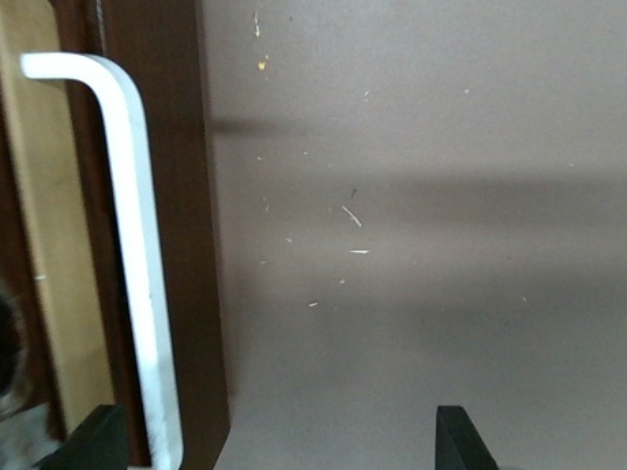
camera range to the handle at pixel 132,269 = 177 mm.
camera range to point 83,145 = 185 mm.
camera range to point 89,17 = 190 mm.
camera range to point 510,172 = 296 mm.
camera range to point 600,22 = 266 mm.
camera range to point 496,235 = 308 mm.
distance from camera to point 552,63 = 275 mm.
